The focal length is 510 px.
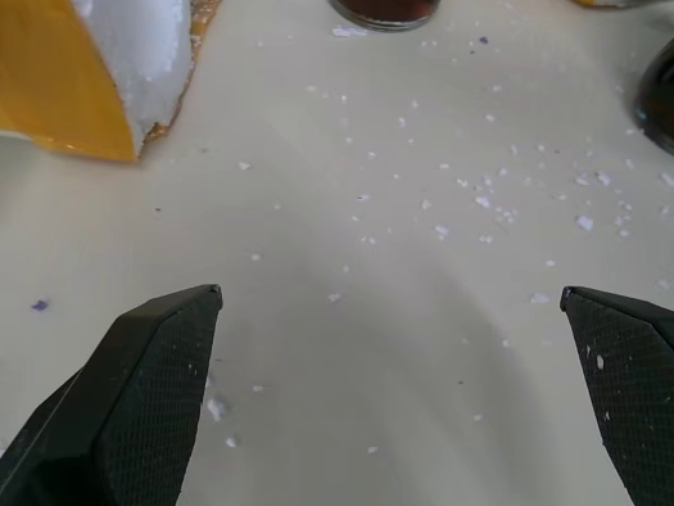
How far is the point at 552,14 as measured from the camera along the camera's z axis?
0.817 feet

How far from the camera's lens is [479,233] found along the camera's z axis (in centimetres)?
17.6

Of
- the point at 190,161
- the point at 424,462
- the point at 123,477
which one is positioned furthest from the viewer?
the point at 190,161

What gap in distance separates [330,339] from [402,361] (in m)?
0.022

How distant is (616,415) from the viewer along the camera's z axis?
0.274 ft

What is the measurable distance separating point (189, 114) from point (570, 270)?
15.1 centimetres

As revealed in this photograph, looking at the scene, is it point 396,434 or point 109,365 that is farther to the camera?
point 396,434

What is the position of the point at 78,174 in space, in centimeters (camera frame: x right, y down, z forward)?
(-9.0, -2.8, 17.8)

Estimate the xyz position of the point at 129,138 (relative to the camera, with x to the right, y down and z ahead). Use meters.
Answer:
(-0.068, -0.038, 0.167)

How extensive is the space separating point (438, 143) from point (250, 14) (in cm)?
10.8

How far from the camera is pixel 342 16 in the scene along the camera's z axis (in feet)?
0.776

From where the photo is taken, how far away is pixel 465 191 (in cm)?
18.5

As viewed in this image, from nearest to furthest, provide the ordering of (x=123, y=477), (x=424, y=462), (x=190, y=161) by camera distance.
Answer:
(x=123, y=477) → (x=424, y=462) → (x=190, y=161)

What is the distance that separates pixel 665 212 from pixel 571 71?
80 millimetres

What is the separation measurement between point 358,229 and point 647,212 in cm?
11.2

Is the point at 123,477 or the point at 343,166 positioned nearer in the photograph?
the point at 123,477

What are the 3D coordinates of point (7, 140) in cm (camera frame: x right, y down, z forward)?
(-11.8, -4.0, 18.3)

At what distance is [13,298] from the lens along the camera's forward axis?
0.151 metres

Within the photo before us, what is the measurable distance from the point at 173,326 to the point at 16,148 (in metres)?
0.143

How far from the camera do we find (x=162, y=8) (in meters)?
0.177

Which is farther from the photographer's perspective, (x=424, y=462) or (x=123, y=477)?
(x=424, y=462)

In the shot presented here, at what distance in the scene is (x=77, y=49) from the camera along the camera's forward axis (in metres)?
0.139

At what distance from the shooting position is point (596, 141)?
8.10 inches
